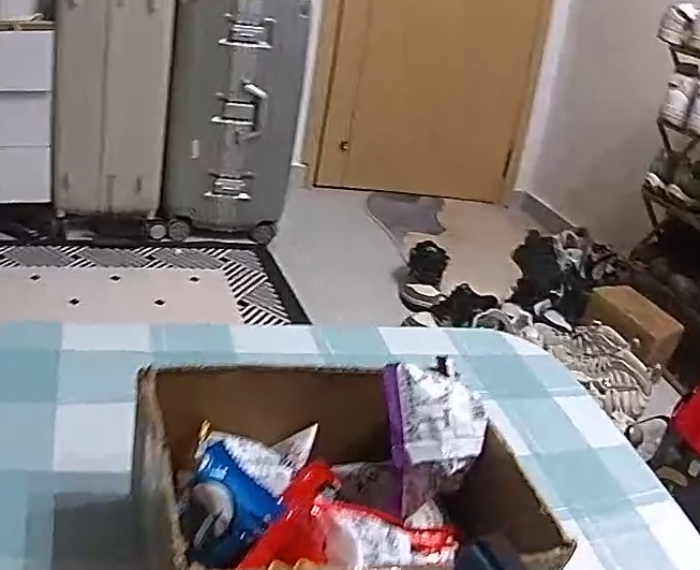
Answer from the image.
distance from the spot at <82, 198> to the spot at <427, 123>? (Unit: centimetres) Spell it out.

One hundred fifty-eight centimetres.

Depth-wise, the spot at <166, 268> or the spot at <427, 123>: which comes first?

The spot at <166, 268>.

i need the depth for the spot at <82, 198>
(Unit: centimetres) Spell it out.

One hundred ninety-five centimetres.

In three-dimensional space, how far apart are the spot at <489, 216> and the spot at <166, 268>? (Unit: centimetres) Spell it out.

One hundred seventy-one centimetres.

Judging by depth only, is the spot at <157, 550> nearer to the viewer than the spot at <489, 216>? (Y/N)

Y.

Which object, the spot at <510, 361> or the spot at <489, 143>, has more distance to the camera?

The spot at <489, 143>.

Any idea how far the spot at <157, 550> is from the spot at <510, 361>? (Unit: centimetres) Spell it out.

Fifty-five centimetres.

